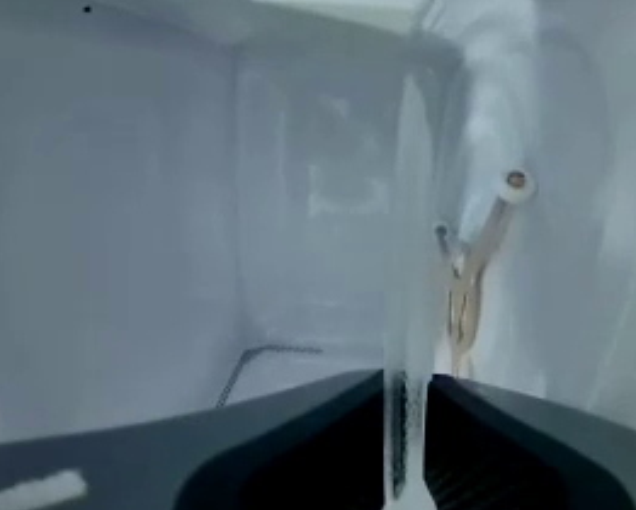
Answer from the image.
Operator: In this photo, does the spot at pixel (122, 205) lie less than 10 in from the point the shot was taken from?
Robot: yes
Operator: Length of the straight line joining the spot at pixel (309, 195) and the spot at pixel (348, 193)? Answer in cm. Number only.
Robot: 3.3
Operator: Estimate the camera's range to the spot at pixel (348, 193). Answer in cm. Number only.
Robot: 30.0
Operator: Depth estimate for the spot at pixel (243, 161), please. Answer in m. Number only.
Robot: 0.308
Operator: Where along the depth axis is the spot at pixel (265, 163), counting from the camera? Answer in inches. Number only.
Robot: 12.0
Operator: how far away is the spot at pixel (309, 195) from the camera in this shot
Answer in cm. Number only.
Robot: 30.9
